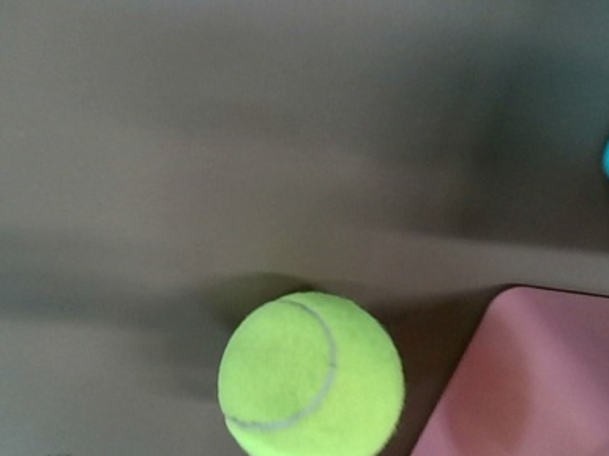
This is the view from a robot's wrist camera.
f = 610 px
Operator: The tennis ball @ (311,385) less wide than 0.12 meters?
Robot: Yes
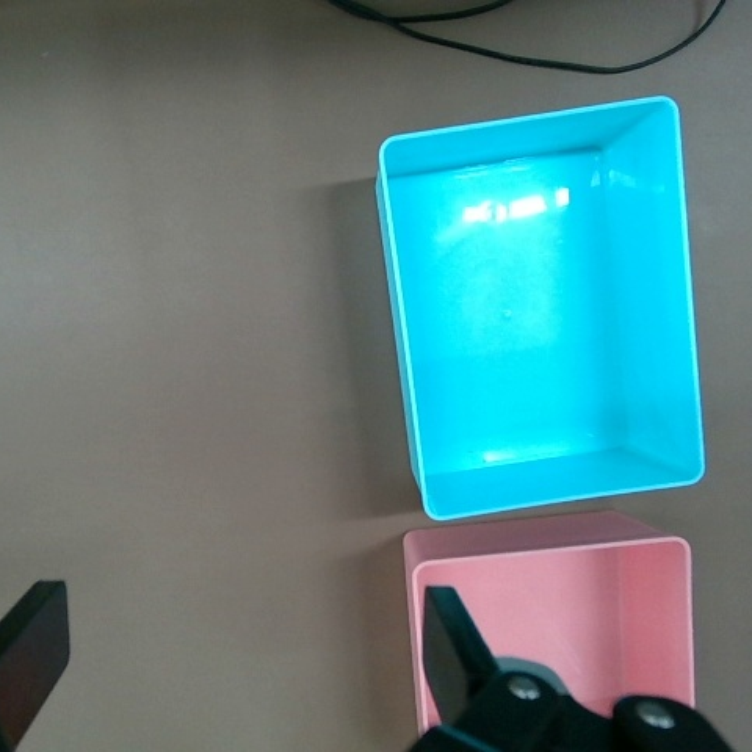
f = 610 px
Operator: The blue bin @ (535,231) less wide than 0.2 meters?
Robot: No
